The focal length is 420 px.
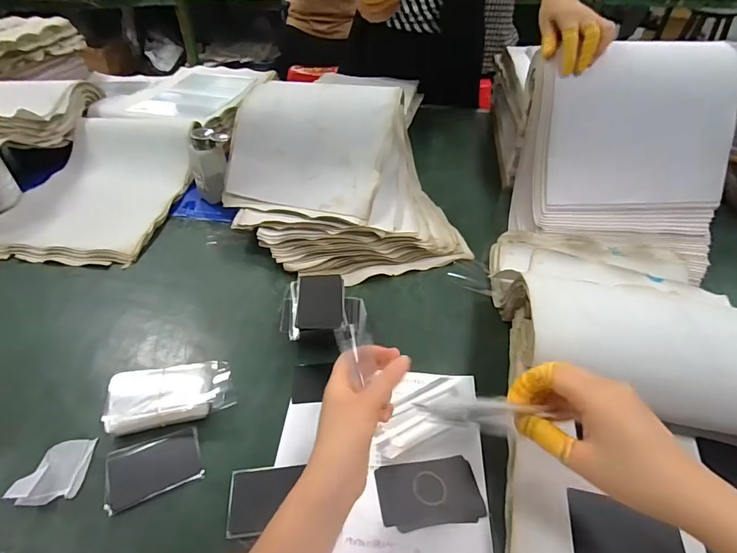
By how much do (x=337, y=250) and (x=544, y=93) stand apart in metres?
0.394

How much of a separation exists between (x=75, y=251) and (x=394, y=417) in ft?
1.896

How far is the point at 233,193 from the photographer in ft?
2.347

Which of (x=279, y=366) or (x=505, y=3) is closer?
(x=279, y=366)

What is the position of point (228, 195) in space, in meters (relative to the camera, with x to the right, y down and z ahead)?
(-0.240, -0.139, 0.719)

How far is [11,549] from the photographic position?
366 mm

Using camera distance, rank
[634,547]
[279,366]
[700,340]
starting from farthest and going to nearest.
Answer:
[279,366], [700,340], [634,547]

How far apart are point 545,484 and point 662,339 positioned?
16.6 cm

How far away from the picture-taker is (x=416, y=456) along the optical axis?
43.6 cm

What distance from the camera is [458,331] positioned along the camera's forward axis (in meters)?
0.556

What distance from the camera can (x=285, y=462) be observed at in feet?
1.418

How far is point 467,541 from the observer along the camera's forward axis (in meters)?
0.377

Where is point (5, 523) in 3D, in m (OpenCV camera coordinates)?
(-0.336, 0.229, 0.378)

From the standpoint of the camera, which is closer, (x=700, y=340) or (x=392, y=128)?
(x=700, y=340)

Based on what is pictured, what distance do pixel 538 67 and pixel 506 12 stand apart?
1.642 meters

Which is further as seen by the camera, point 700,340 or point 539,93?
point 539,93

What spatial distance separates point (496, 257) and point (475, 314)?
0.374 ft

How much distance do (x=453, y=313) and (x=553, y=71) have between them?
15.50 inches

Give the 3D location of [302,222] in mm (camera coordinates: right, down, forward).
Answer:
(-106, -85, 666)

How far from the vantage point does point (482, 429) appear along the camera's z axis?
17.73 inches

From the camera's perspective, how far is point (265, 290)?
2.007 ft

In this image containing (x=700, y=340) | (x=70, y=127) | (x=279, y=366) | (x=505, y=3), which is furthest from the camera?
(x=505, y=3)

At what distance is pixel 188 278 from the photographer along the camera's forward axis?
2.015 feet
